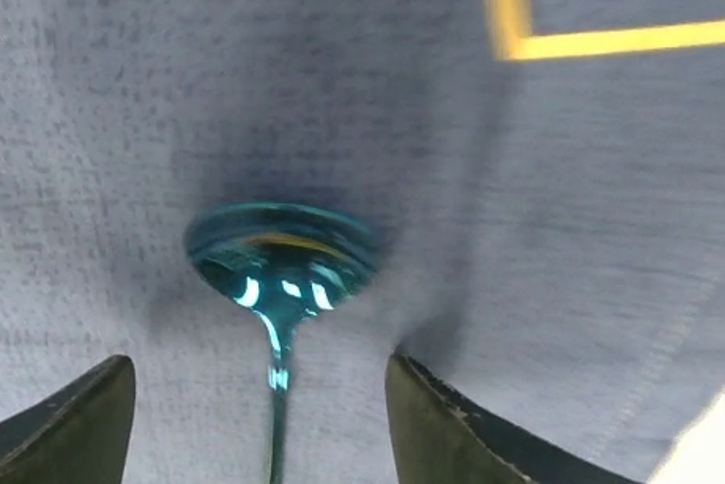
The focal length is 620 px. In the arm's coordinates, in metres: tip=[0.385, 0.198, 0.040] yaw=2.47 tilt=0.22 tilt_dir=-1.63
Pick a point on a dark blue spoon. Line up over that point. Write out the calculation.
Dark blue spoon: at (282, 259)
Going straight down, the gripper lands at: (264, 334)
Error right in the picture ≈ 0.004 m
Error up in the picture ≈ 0.027 m
Picture right, in the arm's axes = (cos(yaw), sin(yaw)) = (cos(2.47), sin(2.47)) = (-0.783, 0.622)
Picture up, in the arm's axes = (-sin(yaw), cos(yaw)) = (-0.622, -0.783)
Move = error right · picture right + error up · picture up = 0.004 · (-0.783, 0.622) + 0.027 · (-0.622, -0.783) = (-0.020, -0.019) m
New position = tip + move = (0.385, 0.198) + (-0.020, -0.019) = (0.365, 0.179) m
Length of the move = √((-0.020)² + (-0.019)²) = 0.028 m
Lined up to begin with (within 0.02 m)? 0.028 ≥ 0.02, so no
